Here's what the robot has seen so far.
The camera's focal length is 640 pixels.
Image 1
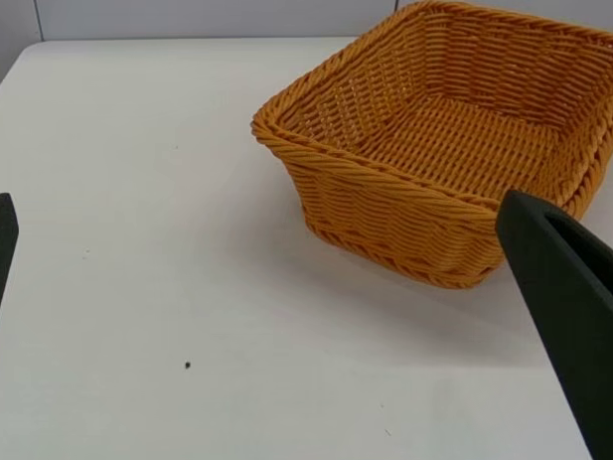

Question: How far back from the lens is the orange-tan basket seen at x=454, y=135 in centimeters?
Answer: The depth is 55.8 centimeters.

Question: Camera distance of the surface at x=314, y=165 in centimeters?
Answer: Somewhere near 38.5 centimeters.

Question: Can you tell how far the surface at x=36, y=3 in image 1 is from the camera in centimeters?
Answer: About 68.3 centimeters.

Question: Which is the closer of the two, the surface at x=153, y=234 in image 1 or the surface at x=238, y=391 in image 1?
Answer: The surface at x=238, y=391 in image 1 is closer.

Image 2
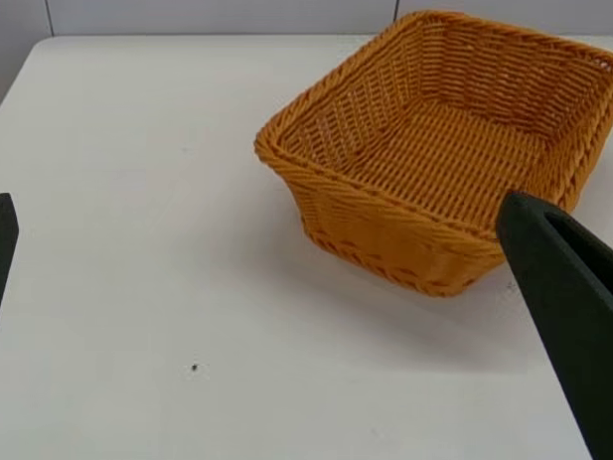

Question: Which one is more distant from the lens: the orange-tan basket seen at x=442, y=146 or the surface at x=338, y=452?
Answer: It's the orange-tan basket seen at x=442, y=146.

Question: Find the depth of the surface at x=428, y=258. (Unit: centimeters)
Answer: The camera is 42.8 centimeters from the surface at x=428, y=258.

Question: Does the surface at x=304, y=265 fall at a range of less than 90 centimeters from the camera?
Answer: yes

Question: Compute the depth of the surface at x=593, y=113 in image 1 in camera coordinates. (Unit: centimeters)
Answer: Somewhere near 48.7 centimeters.

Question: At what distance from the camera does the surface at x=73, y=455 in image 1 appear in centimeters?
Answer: About 31.1 centimeters from the camera.

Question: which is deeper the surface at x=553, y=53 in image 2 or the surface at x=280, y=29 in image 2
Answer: My answer is the surface at x=280, y=29 in image 2.

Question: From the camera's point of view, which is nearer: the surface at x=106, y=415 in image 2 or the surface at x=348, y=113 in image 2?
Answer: It's the surface at x=106, y=415 in image 2.

